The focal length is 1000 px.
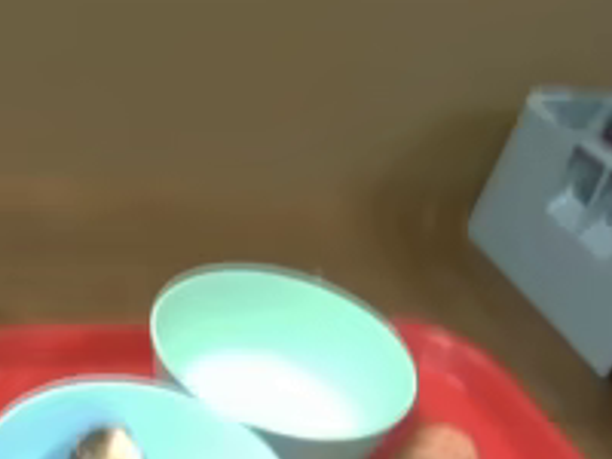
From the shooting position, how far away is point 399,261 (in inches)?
25.49

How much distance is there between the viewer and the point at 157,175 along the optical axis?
0.664 meters

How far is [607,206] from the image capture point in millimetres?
605

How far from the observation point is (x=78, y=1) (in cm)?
58.0

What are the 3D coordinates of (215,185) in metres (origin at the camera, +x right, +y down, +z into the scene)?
(-0.063, -0.030, 0.678)

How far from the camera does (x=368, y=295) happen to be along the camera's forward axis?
60.4 centimetres

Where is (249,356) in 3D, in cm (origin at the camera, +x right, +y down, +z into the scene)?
(-2.9, 6.2, 49.4)

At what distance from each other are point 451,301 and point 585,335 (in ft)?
0.241

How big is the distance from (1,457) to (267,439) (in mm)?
107

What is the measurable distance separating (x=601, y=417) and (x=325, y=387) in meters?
0.159

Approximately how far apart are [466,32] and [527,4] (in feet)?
0.136

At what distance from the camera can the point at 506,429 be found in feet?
1.702

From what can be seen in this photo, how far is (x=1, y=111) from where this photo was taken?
0.603 meters

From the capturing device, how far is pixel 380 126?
0.697 metres

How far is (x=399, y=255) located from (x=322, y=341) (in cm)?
17.1

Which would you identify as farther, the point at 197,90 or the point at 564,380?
the point at 197,90

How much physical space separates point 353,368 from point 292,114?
23.7cm

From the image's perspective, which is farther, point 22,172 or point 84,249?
point 22,172

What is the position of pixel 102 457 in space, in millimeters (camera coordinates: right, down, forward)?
(-78, 87, 376)

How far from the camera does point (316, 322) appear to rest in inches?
19.62
